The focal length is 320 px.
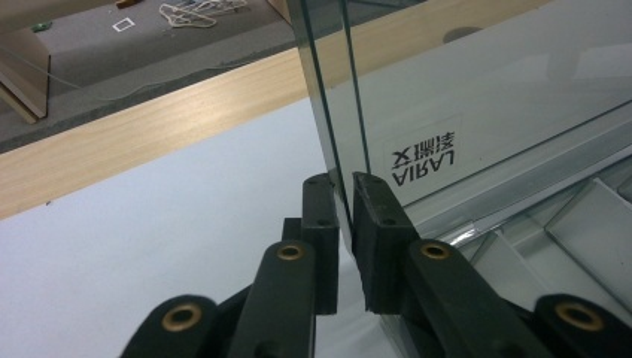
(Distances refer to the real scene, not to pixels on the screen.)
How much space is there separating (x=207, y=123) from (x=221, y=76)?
0.059 meters

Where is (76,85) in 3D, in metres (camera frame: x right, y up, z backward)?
(-1.078, 0.422, -1.447)

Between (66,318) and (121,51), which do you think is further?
(121,51)

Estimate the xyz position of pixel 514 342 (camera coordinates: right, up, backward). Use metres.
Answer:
(0.030, -0.025, -0.048)

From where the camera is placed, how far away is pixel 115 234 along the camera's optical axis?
17.8 cm

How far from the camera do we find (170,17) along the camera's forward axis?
1736mm

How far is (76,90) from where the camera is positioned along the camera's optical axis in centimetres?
142.5

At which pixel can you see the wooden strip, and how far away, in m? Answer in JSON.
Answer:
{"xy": [148, 134], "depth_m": 0.255}

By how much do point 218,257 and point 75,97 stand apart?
5.338 feet

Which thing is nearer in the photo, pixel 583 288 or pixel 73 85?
pixel 583 288

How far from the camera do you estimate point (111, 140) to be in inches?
10.04

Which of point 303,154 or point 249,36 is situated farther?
point 249,36

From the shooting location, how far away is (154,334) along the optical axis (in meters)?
0.053

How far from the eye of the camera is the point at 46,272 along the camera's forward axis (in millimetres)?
168

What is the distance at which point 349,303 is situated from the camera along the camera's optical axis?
0.479 ft

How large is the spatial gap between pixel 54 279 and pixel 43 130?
148.1 cm

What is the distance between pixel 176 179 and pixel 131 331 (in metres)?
0.086

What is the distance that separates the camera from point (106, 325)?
0.488ft
